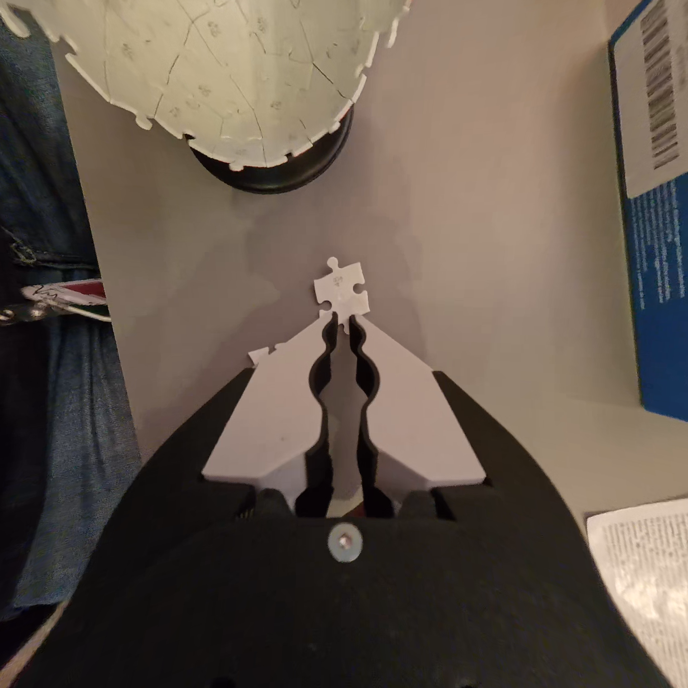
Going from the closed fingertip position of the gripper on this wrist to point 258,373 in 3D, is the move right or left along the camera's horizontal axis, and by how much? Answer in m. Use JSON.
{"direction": "left", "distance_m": 0.028}

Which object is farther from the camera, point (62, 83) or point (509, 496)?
point (62, 83)

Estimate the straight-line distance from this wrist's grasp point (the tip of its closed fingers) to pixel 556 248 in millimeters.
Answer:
118

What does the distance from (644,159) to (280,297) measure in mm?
188

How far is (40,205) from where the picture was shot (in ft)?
0.651

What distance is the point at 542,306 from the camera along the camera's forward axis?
0.155 meters

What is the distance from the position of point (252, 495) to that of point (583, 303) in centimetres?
18.2

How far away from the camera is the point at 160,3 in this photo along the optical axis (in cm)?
10.2

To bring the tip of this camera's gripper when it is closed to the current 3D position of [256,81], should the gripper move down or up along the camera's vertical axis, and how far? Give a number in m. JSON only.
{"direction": "up", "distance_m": 0.097}

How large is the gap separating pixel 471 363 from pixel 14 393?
0.256 meters

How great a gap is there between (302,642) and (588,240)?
0.200 metres

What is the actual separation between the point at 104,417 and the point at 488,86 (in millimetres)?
302

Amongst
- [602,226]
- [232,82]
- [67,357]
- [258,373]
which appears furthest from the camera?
[67,357]

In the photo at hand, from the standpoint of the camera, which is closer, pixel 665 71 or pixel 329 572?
pixel 329 572

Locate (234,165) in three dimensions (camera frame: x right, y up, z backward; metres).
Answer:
(-0.045, 0.074, -0.119)

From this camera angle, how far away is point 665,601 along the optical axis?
158 millimetres

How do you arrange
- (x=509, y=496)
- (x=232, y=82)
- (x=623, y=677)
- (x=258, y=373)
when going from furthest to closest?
(x=232, y=82)
(x=258, y=373)
(x=509, y=496)
(x=623, y=677)

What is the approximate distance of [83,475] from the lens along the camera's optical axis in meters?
0.190

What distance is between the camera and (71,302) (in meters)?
0.178

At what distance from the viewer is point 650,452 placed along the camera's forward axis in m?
0.156

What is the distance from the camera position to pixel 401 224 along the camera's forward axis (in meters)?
0.155

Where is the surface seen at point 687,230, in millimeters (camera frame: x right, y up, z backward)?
(146, 48, -123)

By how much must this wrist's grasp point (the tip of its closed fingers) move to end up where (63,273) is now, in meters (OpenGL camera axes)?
(-0.187, 0.032, -0.039)

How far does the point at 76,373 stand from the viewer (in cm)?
18.9

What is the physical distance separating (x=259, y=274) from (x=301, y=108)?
3.01 inches

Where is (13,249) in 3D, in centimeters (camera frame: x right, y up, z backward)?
(-20.2, 5.8, -17.7)

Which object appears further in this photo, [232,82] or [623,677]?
[232,82]
